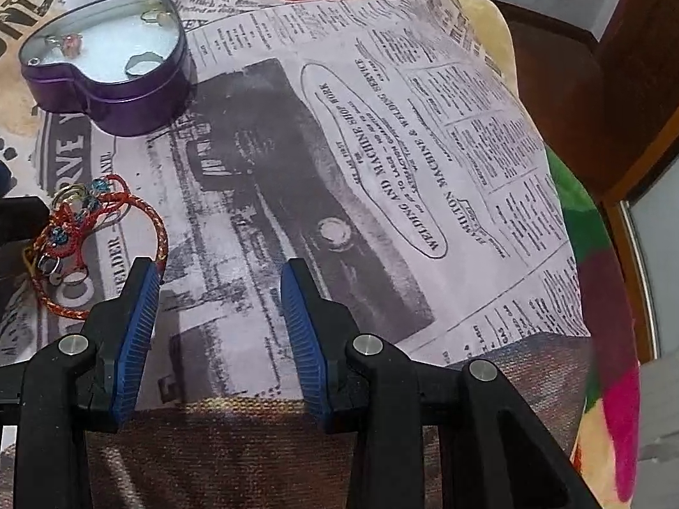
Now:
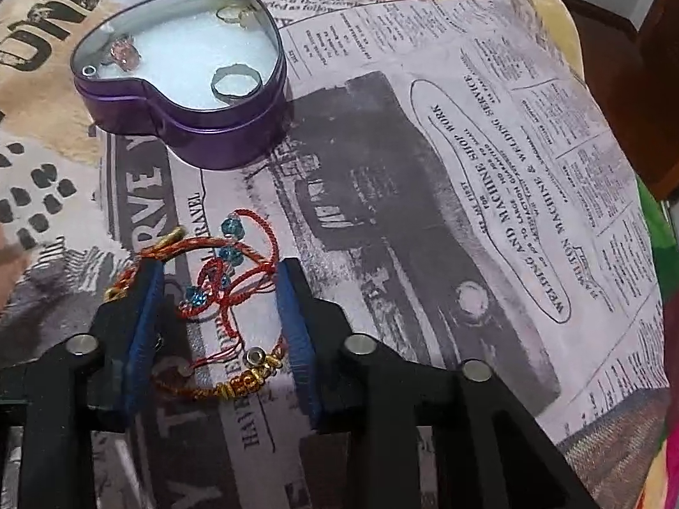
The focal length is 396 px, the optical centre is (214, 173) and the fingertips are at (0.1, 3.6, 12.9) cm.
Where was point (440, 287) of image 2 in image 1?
[304, 220]
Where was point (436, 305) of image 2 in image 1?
[298, 233]
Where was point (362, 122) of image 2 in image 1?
[253, 98]
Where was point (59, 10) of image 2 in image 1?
[15, 15]
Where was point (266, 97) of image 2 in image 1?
[164, 75]
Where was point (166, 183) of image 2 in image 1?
[86, 146]
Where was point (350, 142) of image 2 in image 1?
[240, 113]
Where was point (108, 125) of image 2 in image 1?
[46, 105]
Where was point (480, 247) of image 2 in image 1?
[351, 194]
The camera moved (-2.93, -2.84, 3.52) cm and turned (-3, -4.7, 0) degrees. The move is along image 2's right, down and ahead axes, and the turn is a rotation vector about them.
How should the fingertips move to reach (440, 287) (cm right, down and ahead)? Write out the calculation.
Match in image 1: (304, 220)
Lens distortion: too large to triangulate
Depth by eye: about 11.6 cm
Right of the camera: about 7.8 cm
Down from the camera: about 3.9 cm
Offset = (right, down, depth) - fingertips = (7.8, 3.9, 11.6) - (0.1, 3.6, 12.9) = (7.7, 0.3, -1.3) cm
Between the fingers? no
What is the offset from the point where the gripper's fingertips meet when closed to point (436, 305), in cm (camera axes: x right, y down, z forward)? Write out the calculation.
Match in image 1: (298, 233)
Lens distortion: too large to triangulate
Depth by eye: about 11.2 cm
Right of the camera: about 7.4 cm
Down from the camera: about 4.4 cm
Offset = (right, down, depth) - fingertips = (7.4, 4.4, 11.2) - (0.1, 3.6, 12.9) = (7.3, 0.8, -1.7) cm
Between the fingers? no
